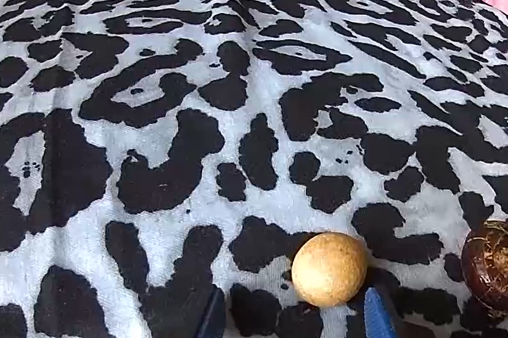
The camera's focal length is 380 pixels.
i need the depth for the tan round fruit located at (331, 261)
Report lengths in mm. 123
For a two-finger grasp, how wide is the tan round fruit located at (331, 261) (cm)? 2.5
